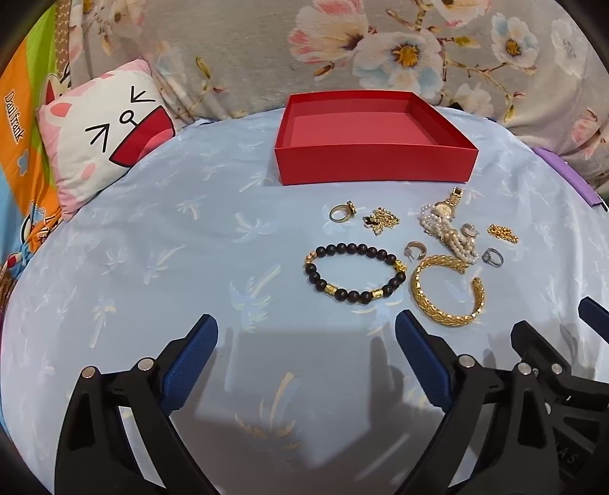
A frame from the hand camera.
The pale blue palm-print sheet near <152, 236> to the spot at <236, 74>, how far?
458 mm
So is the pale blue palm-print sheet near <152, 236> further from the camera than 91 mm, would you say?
yes
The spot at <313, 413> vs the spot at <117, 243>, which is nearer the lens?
the spot at <313, 413>
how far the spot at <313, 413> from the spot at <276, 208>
186 mm
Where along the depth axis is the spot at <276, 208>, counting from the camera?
233 mm
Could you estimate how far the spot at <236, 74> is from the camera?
435 mm
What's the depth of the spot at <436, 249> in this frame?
175 mm
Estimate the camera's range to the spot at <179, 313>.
152 mm
